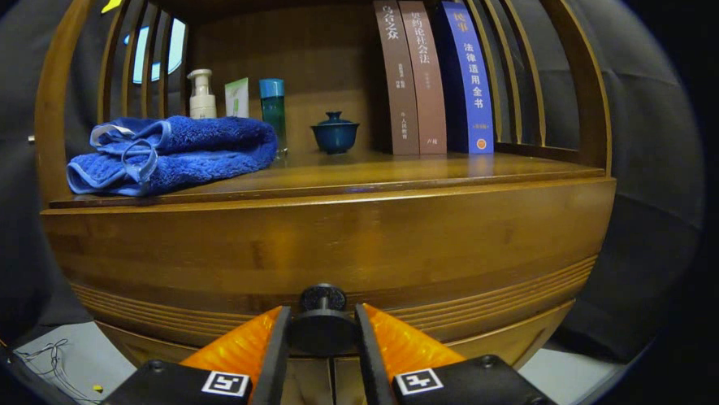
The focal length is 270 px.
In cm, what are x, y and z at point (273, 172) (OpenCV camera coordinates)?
(-7.4, -3.0, 22.1)

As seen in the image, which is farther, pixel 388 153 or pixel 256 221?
pixel 388 153

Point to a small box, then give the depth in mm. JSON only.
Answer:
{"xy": [237, 97], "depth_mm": 345}

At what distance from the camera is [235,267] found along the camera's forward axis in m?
0.126

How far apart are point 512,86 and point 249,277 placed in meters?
0.381

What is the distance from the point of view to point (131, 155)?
0.139 metres

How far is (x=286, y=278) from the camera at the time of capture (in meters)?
0.129

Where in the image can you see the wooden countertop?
(415, 175)

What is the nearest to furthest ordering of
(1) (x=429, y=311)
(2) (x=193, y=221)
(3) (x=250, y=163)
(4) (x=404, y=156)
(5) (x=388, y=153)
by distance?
1. (2) (x=193, y=221)
2. (1) (x=429, y=311)
3. (3) (x=250, y=163)
4. (4) (x=404, y=156)
5. (5) (x=388, y=153)

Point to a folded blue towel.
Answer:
(171, 153)

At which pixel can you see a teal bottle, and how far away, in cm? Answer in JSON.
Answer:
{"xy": [273, 108], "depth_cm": 35.5}

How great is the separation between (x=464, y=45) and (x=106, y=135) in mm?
441

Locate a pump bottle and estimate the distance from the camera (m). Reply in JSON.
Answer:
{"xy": [201, 94], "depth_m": 0.329}

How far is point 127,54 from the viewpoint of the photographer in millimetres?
197

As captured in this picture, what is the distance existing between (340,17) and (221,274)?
0.541 meters

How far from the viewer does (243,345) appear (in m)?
0.088

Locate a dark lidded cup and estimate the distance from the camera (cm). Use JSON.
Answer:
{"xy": [334, 132], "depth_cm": 35.8}

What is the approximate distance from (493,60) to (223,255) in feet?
1.504

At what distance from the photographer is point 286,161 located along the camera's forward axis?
1.043ft

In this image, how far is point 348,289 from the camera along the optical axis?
0.437 ft

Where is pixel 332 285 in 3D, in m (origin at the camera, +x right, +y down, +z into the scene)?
(-0.013, 0.049, 0.131)

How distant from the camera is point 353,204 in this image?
12.5cm

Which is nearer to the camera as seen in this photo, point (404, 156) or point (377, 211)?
point (377, 211)
